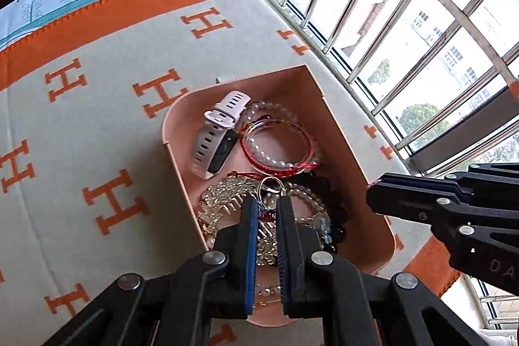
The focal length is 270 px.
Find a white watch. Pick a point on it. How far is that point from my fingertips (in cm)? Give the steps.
Where the fingertips would meet: pixel (260, 207), depth ≈ 13.1 cm
White watch: pixel (217, 137), depth ≈ 17.9 cm
Forward = object depth - fingertip depth = 17.9 - 13.1 = 4.8 cm
Right of the fingertips ≈ -2.9 cm
Down from the fingertips ≈ -3.4 cm
Total distance = √(forward² + right² + down²) = √(4.8² + (-2.9)² + (-3.4)²) = 6.6 cm
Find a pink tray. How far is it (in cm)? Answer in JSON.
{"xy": [293, 87], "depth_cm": 24.9}
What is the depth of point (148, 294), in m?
0.07
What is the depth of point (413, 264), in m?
0.22
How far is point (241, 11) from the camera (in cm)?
31.8
